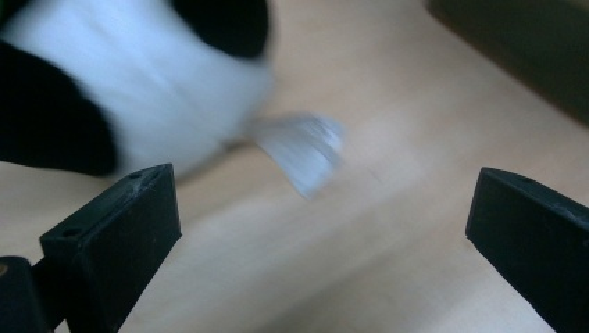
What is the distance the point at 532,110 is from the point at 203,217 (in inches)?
9.63

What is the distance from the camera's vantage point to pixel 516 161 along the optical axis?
198 millimetres

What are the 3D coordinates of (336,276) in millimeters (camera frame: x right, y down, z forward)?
(23, 60, 165)

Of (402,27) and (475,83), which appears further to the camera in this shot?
(402,27)

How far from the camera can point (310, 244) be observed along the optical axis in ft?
0.576

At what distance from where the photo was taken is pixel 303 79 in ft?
0.810

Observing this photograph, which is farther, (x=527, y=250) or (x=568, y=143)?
(x=568, y=143)

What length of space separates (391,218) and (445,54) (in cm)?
16.2

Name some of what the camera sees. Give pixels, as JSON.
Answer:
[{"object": "blurred panda", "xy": [174, 77]}]

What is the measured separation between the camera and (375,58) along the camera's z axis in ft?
0.840

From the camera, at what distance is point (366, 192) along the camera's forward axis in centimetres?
19.1

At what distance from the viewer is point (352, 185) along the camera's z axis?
7.65 inches

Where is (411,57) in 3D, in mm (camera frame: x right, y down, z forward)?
(100, -93, 255)

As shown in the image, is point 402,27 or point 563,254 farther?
point 402,27

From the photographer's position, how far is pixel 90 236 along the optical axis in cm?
5.7

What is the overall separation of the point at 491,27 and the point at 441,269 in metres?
0.234

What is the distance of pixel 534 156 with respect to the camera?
0.654 ft

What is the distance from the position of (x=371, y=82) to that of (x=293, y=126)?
0.076 m
